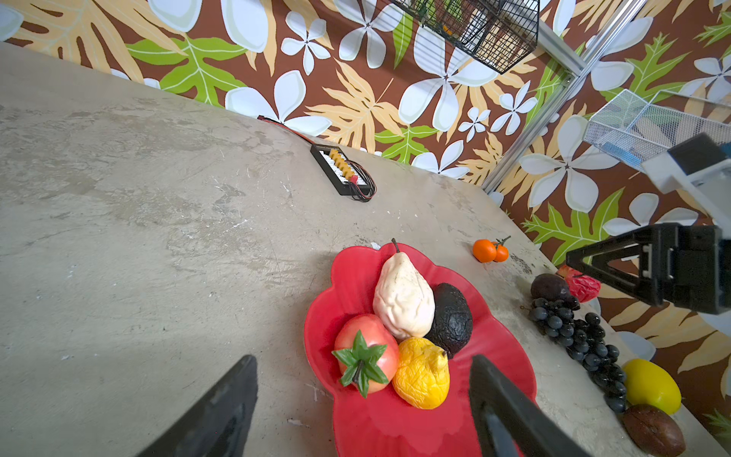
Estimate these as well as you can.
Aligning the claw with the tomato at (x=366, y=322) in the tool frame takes 0.005 m right and 0.088 m down.
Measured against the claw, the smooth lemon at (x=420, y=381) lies right.
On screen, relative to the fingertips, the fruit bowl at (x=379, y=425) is lower.
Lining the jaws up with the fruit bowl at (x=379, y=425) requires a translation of 0.015 m right and 0.159 m down.
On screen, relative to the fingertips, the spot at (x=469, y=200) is higher.
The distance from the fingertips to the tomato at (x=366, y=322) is 0.139 m.
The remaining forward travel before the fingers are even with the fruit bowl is 0.066 m.
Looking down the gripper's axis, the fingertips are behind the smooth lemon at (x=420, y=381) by 0.085 m.
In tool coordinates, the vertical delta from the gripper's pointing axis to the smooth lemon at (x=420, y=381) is 0.131 m down.
